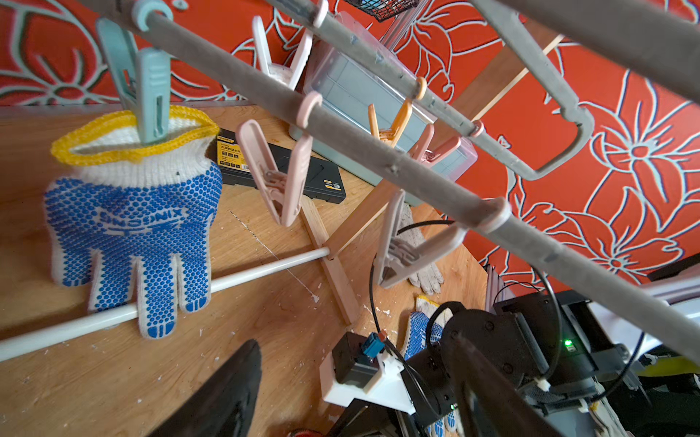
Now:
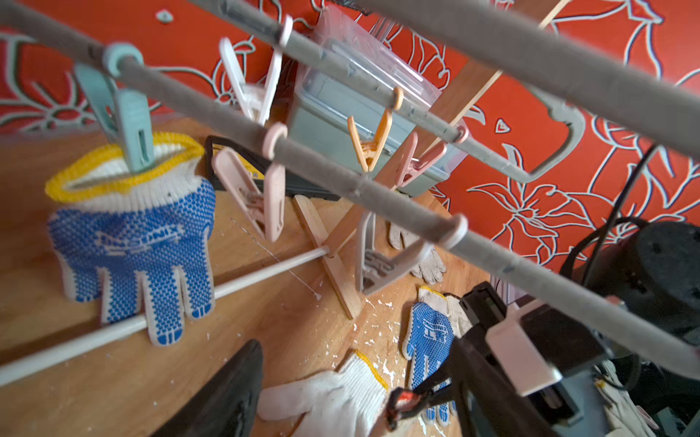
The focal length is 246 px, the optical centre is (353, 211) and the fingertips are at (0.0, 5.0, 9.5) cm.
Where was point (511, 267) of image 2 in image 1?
[554, 255]
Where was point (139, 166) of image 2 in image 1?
[151, 137]
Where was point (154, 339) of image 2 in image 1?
[144, 330]
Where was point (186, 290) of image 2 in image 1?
[182, 280]
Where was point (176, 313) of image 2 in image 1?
[169, 305]
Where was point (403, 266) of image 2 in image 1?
[429, 257]
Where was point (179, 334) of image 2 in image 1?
[171, 328]
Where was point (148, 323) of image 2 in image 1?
[139, 313]
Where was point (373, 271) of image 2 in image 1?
[396, 259]
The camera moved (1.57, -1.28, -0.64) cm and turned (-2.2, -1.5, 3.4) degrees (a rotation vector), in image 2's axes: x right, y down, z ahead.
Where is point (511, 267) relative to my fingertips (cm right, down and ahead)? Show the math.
Match in image 1: (554, 255)
Lens distortion: small
With the camera's turn undone = (554, 255) rotated by (2.2, 1.5, -3.4) degrees = (566, 234)
Parallax in x = 566 - 511 = 55 px
Pixels from centre = 566 - 353 = 213 px
Depth = (focal length * move right - pixels from centre * move ahead) / parallax = (246 * 1.57 - 213 * (-0.64)) / 55 = (386.22 - (-136.32)) / 55 = 522.54 / 55 = 9.5 cm
Right of the camera: about 6.1 cm
Down from the camera: about 2.0 cm
From the fingertips = (right, down, depth) - fingertips = (6.1, 2.0, 9.5) - (0.0, 5.0, 9.5) = (6.1, -3.0, 0.0) cm
Would the fingertips close on that exact spot? no
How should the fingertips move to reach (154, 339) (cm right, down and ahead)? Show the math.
Match in image 1: (144, 330)
Lens distortion: small
With the camera's turn undone = (144, 330) rotated by (2.2, 1.5, -3.4) degrees = (165, 328)
Parallax in x = 165 - 154 = 11 px
Pixels from centre = 165 - 353 = -188 px
Depth = (focal length * move right - pixels from centre * move ahead) / parallax = (246 * 1.57 - (-188) * (-0.64)) / 11 = (386.22 - 120.32) / 11 = 265.9 / 11 = 24.2 cm
Right of the camera: about -19.8 cm
Down from the camera: about 11.8 cm
From the fingertips = (right, down, depth) - fingertips = (-19.8, 11.8, 24.2) - (0.0, 5.0, 9.5) = (-19.8, 6.8, 14.7) cm
Would the fingertips close on that exact spot? no
